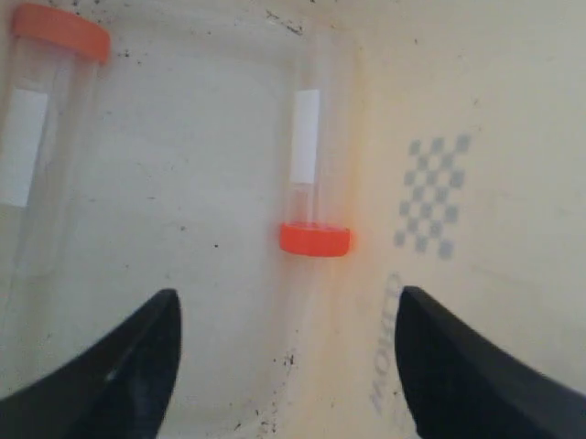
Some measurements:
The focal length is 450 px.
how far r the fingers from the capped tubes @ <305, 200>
It's 0.109 m.

